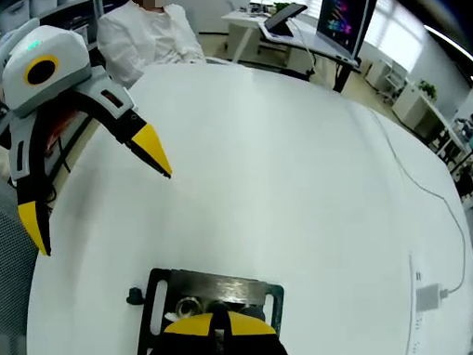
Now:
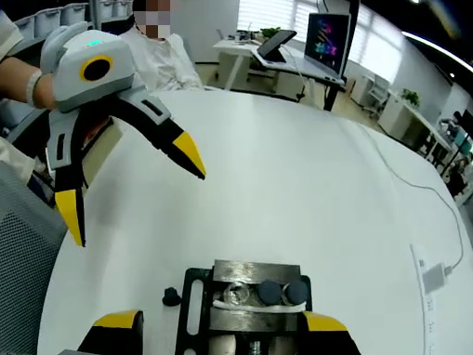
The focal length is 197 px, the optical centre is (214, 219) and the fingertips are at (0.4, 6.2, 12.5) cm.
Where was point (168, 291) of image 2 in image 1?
[132, 291]
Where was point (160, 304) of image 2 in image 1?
[125, 303]
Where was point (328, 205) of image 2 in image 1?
[323, 207]
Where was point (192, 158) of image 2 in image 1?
[154, 156]
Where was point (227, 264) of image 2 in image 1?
[184, 275]
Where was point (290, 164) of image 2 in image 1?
[287, 156]
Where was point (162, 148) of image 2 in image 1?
[125, 142]
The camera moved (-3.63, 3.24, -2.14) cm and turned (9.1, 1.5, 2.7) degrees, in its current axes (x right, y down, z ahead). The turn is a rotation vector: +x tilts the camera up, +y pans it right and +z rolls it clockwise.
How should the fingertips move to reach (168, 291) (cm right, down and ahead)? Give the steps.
In image 1: (132, 291)
Lens distortion: too large to triangulate
Estimated depth: about 18.2 cm
Right of the camera: about -4.6 cm
Down from the camera: about 7.1 cm
From the fingertips = (right, down, depth) - fingertips = (-4.6, 7.1, 18.2) - (0.4, 6.2, 12.5) = (-5.0, 0.9, 5.7) cm
Between the fingers? no
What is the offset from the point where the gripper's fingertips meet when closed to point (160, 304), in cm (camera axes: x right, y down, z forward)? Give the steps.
In image 1: (125, 303)
Lens distortion: too large to triangulate
Estimated depth: about 18.3 cm
Right of the camera: about -5.6 cm
Down from the camera: about 8.7 cm
From the fingertips = (right, down, depth) - fingertips = (-5.6, 8.7, 18.3) - (0.4, 6.2, 12.5) = (-6.0, 2.5, 5.8) cm
Between the fingers? no
